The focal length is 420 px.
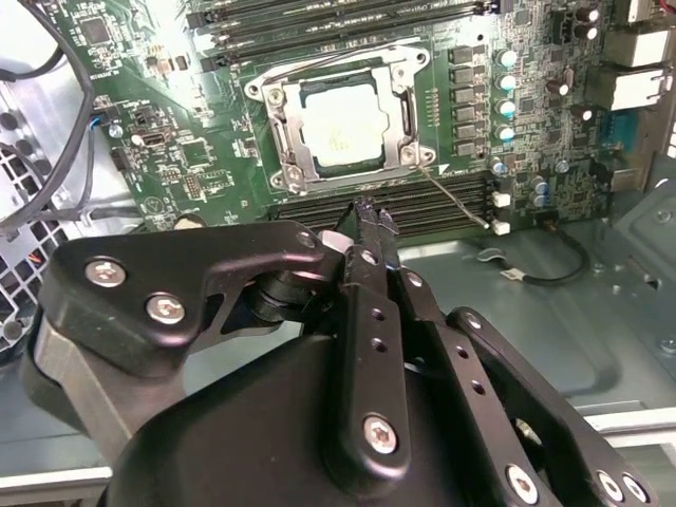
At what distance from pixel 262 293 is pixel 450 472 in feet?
0.19

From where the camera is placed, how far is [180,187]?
26.7cm

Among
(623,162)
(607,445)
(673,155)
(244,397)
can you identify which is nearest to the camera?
(244,397)

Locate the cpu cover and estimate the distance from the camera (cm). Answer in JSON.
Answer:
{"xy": [289, 137], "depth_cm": 24.3}

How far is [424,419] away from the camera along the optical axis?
0.258 ft

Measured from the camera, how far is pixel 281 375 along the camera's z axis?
73 millimetres

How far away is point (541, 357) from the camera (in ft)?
0.65

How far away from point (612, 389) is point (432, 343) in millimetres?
131

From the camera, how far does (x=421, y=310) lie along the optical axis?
110mm

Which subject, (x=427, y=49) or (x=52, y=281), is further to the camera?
(x=427, y=49)

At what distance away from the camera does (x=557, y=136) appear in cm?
24.7

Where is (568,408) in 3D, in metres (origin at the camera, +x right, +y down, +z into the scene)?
(0.053, 0.036, 0.094)

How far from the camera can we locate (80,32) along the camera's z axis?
0.722 ft

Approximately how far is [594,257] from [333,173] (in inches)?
6.38

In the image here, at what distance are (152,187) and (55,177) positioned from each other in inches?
2.55

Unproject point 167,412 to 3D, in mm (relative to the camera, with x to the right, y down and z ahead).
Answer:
(-24, 23, 60)

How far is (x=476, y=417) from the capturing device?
0.07m

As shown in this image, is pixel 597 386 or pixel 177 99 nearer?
pixel 597 386
